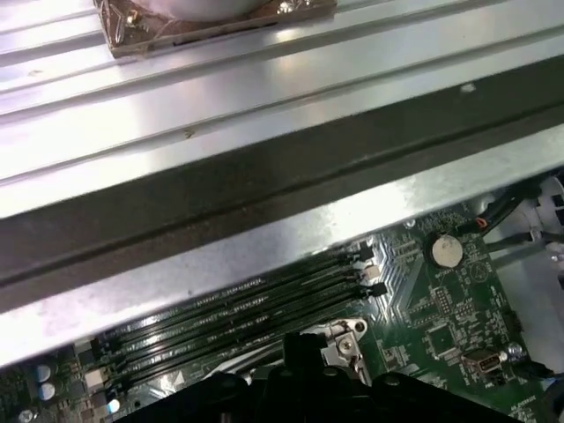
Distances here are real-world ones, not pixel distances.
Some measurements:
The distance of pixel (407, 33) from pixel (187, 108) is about 173mm.
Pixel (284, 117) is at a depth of 232mm.
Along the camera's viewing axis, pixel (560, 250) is 236mm out.
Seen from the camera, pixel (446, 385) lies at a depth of 203mm.
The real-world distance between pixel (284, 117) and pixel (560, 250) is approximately 209mm.
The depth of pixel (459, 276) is 214mm.
